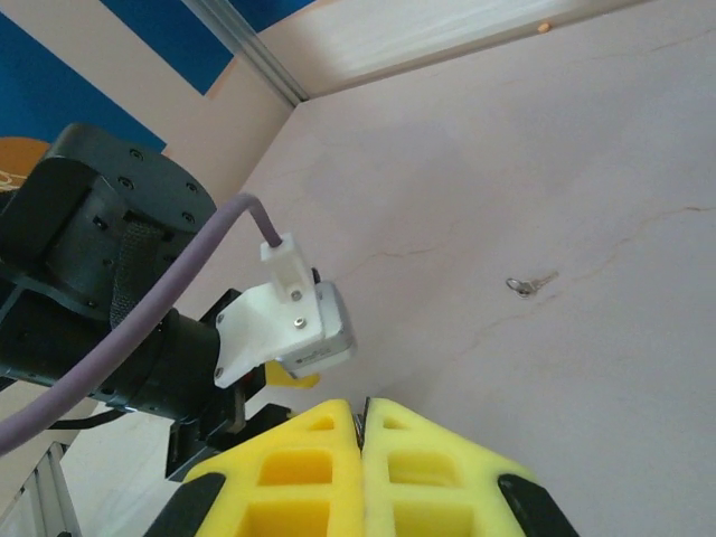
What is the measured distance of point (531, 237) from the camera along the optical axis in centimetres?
33.5

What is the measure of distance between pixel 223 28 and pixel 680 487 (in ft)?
2.750

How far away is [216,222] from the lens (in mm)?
155

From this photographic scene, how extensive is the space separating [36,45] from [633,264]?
29.95 inches

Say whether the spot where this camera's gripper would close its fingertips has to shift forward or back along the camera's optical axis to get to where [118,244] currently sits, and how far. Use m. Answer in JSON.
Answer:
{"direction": "forward", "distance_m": 0.078}

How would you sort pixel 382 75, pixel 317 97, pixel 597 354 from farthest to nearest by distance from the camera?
pixel 317 97 → pixel 382 75 → pixel 597 354

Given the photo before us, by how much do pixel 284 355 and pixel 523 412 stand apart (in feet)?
0.501

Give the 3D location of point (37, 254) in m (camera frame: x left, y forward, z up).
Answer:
(0.128, 0.175, 0.006)

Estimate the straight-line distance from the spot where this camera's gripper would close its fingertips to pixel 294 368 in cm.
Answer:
15.1

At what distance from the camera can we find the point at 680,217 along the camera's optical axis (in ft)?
0.896

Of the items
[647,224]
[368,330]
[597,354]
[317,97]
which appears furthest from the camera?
[317,97]

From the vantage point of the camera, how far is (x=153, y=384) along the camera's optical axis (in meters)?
0.222

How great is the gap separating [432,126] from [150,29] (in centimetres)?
49.9

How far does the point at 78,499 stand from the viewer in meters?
0.543

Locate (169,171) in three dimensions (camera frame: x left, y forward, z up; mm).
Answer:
(86, 203, 45)

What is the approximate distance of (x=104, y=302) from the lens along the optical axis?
7.24 inches

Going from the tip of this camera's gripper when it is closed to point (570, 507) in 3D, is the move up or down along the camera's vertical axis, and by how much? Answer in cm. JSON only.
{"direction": "down", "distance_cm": 9.1}

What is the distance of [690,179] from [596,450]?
0.185 metres

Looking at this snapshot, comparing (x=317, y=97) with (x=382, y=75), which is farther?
(x=317, y=97)

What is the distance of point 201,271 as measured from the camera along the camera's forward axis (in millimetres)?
683

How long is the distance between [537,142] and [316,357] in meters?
0.285

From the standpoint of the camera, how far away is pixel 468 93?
1.620ft

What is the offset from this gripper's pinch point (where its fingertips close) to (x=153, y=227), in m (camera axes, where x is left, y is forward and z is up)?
(0.081, 0.078, 0.050)

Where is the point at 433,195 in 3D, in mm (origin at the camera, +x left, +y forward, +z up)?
(-77, 436, 73)

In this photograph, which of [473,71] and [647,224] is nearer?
[647,224]

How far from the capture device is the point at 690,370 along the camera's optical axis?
0.746 feet

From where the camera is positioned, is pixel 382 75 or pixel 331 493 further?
pixel 382 75
